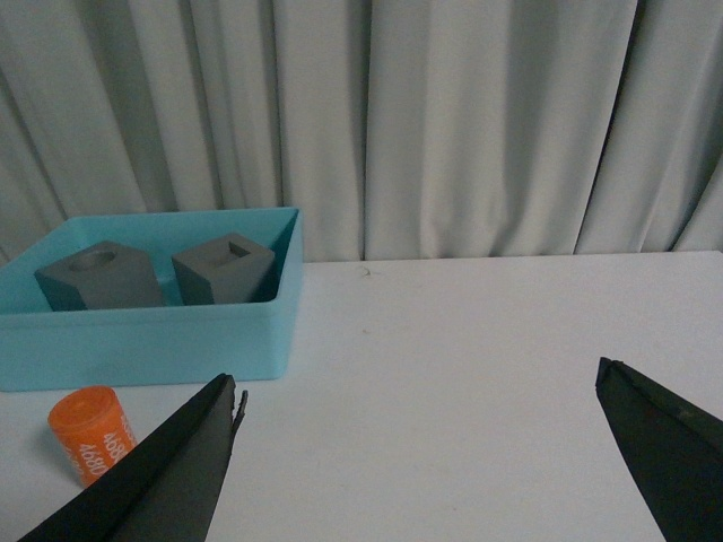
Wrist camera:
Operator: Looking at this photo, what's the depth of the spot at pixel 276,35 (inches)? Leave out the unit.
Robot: 20.2
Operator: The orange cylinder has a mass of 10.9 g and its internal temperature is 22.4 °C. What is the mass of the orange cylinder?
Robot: The orange cylinder has a mass of 10.9 g.
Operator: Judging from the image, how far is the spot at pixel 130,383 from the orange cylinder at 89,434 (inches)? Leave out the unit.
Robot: 5.7
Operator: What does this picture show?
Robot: It shows a robot gripper's view of a white table with a blue box of grey blocks and an orange cylinder, in front of pale curtains.
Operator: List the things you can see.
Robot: A blue box, two grey blocks, an orange cylinder, a white tabletop, grey curtains and two dark gripper fingers.
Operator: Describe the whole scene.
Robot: A light blue open box holding two dark grey blocks sits on the left of a white tabletop, with an orange cylinder in front of it. Pale grey curtains hang behind the table. Two dark gripper fingers reach in from the lower part of the view.
